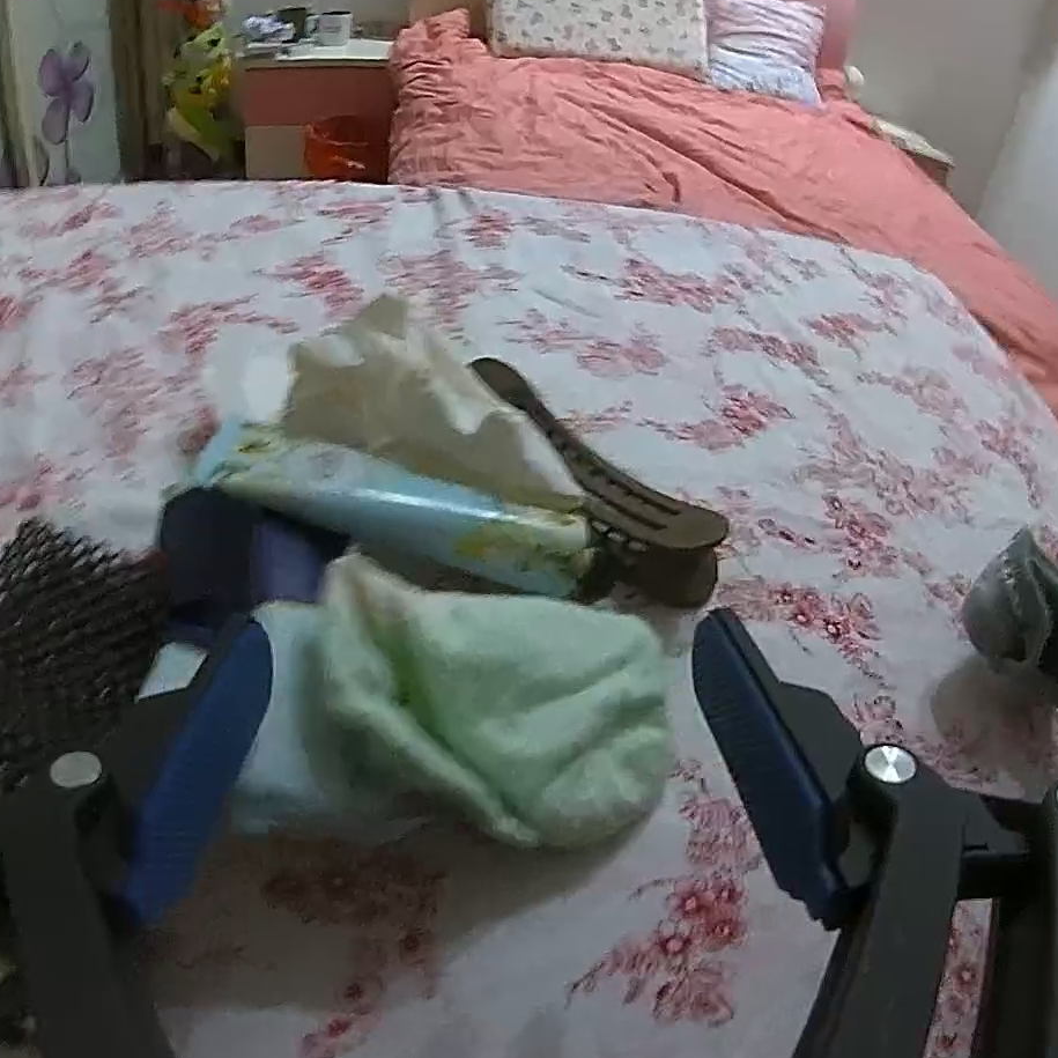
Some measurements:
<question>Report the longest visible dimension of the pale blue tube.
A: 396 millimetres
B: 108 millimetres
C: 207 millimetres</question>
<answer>B: 108 millimetres</answer>
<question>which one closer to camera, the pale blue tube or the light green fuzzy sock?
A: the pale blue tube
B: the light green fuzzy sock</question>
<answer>B: the light green fuzzy sock</answer>
